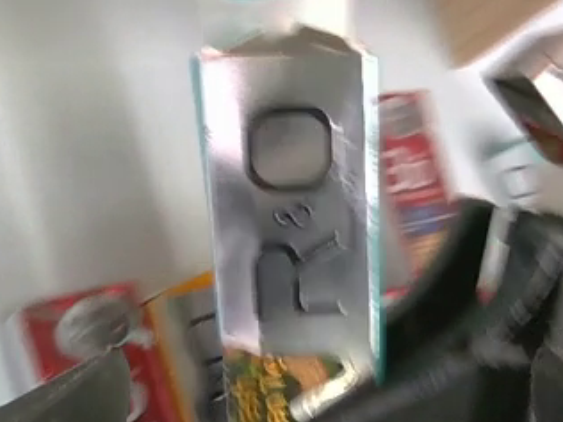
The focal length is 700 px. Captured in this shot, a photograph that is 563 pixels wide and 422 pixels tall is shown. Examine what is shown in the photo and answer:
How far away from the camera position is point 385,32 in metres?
0.529

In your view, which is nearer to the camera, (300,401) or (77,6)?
(300,401)

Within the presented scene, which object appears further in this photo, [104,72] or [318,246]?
[104,72]

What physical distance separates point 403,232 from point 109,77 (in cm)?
19.4

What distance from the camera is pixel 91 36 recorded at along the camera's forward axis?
414 millimetres

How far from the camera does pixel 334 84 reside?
0.192 meters

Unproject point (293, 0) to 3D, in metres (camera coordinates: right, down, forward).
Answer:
(0.004, -0.057, 0.196)

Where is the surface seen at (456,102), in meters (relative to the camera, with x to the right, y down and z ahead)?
(0.137, -0.084, 0.542)

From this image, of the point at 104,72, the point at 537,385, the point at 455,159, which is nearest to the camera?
the point at 537,385

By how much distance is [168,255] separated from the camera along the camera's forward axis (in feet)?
1.289

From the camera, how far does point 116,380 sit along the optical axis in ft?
0.472

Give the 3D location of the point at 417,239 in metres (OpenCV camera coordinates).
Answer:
(0.086, 0.018, 0.431)

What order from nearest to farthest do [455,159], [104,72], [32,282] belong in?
[32,282]
[104,72]
[455,159]

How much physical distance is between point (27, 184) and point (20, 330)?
0.300 ft

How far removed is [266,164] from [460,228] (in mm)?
88

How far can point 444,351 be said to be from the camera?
0.202 m

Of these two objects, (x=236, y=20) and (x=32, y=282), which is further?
(x=32, y=282)

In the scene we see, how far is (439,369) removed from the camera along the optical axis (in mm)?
198

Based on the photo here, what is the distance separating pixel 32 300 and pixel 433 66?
1.128ft

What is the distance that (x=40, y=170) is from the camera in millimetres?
375

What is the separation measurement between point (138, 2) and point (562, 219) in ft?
1.016

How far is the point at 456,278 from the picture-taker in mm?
246

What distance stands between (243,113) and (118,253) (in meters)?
0.207
